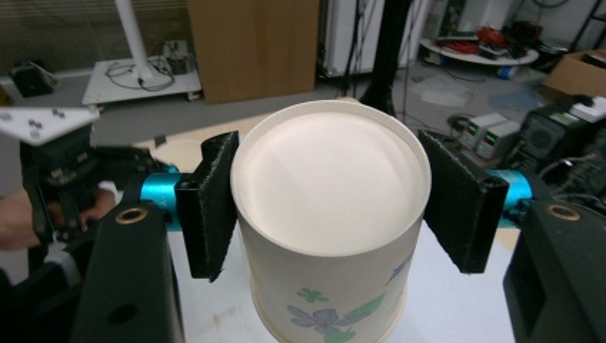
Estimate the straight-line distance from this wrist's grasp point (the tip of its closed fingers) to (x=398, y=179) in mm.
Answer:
30

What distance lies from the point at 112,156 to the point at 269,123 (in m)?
0.30

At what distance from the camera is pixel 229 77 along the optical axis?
76.58 inches

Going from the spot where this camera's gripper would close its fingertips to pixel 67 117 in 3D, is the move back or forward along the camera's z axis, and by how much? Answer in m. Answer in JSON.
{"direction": "forward", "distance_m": 0.168}

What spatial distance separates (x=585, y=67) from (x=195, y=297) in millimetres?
2475

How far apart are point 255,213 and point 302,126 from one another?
0.04 metres

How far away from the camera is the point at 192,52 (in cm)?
226.4

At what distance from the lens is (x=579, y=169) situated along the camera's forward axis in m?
1.32

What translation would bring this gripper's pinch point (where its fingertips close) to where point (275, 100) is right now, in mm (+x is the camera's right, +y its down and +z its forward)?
(-195, -476, 1968)

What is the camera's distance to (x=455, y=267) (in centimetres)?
37.9

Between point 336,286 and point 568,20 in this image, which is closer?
point 336,286

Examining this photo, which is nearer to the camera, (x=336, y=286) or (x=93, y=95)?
(x=336, y=286)

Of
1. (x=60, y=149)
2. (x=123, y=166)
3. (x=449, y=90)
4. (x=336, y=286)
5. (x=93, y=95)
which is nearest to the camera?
(x=336, y=286)

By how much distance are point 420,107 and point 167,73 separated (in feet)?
5.66

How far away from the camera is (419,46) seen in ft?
8.73

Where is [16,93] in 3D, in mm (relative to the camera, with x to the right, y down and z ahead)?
(-1880, -508, 2026)

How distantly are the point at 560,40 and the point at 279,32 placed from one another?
2334mm

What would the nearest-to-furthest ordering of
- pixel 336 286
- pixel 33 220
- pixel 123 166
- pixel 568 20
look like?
pixel 336 286 < pixel 33 220 < pixel 123 166 < pixel 568 20

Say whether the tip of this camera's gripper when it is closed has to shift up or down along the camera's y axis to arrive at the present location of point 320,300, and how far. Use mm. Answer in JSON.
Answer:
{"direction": "down", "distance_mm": 30}

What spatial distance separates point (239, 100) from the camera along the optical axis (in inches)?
81.02

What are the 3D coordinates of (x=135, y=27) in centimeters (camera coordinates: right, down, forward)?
(-104.3, -88.9, 191.6)

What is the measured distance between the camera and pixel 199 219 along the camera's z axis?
3.00 inches

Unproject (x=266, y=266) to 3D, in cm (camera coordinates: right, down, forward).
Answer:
(-1.0, 2.8, 8.9)

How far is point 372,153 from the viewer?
0.10 meters

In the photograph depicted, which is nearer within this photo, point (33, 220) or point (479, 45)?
point (33, 220)

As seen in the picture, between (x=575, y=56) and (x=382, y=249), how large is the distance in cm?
271.6

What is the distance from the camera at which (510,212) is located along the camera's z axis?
0.07 metres
